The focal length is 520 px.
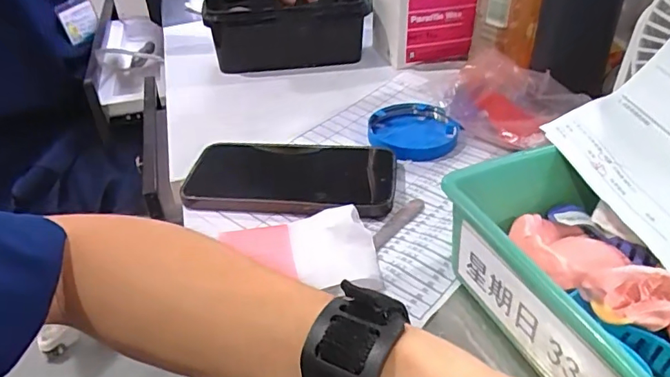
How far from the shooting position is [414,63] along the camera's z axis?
584 millimetres

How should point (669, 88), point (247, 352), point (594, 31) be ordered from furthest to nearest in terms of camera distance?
point (594, 31), point (669, 88), point (247, 352)

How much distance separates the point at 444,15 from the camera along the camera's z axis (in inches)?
22.27

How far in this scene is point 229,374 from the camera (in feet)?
0.792

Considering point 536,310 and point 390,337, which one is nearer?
point 390,337

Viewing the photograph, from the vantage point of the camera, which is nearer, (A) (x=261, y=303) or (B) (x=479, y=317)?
(A) (x=261, y=303)

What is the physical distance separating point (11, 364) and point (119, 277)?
0.066 m

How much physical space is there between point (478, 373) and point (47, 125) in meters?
0.939

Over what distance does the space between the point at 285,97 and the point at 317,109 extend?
4.3cm

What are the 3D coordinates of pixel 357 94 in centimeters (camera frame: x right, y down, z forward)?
(2.3, -9.8, 53.9)

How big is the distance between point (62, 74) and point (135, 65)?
0.144 meters

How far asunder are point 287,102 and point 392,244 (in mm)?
247

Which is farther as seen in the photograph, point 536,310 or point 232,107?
point 232,107

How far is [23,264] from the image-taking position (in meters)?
0.258

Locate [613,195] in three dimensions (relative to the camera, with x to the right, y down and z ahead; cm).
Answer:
(16.7, 0.4, 30.9)

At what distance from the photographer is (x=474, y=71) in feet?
1.579

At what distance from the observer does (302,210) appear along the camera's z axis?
1.233ft

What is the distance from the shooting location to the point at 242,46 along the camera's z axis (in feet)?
1.993

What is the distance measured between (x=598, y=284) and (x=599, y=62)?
0.983ft

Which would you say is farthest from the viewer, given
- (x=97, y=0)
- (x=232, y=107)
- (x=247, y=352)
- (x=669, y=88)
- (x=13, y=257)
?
(x=97, y=0)

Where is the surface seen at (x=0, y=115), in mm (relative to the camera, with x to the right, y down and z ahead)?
(-588, -129, 907)

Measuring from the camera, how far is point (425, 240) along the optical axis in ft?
1.136

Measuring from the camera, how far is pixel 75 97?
2.962ft
